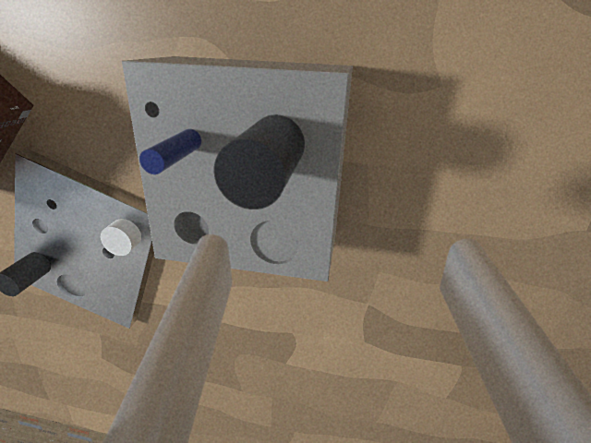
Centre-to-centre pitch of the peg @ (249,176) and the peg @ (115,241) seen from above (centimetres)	17.1 centimeters
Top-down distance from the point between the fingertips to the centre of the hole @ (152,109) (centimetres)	11.4 centimeters
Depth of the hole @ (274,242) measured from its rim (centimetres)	0.3 centimeters
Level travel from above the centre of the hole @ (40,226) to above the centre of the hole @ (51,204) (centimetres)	3.0 centimeters
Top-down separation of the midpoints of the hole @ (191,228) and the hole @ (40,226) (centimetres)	17.2 centimeters
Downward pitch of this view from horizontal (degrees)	61°
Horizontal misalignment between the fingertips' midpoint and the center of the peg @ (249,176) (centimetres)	4.2 centimeters
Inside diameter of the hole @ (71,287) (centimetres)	2.9 centimeters
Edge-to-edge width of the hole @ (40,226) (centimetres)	1.5 centimeters
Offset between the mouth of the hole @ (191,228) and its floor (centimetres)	1.2 centimeters
